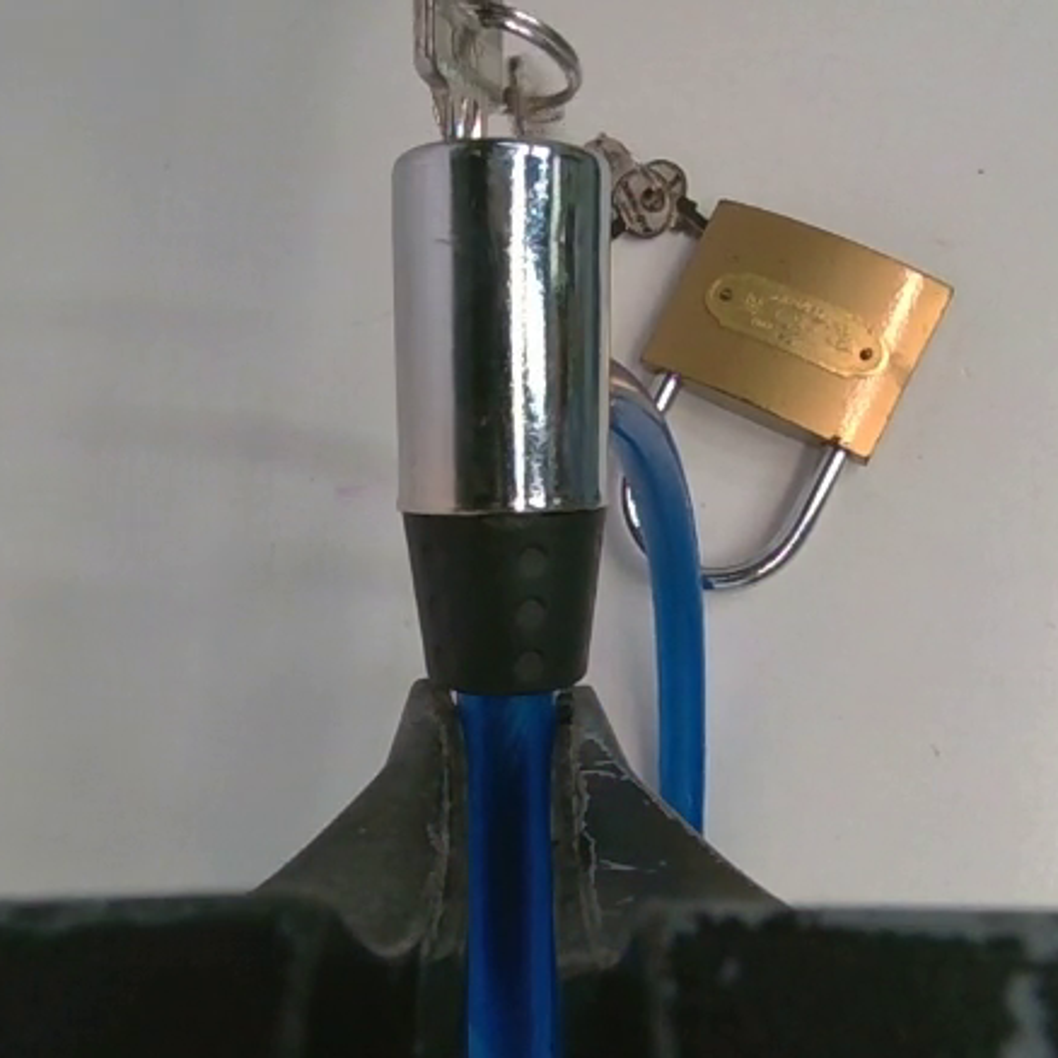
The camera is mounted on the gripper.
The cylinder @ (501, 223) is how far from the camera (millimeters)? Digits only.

105

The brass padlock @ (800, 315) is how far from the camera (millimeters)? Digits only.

270

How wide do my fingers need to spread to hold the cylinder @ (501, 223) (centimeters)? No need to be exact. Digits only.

2

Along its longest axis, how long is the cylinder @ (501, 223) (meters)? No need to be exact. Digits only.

0.04

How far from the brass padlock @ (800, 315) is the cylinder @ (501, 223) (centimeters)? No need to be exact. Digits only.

18

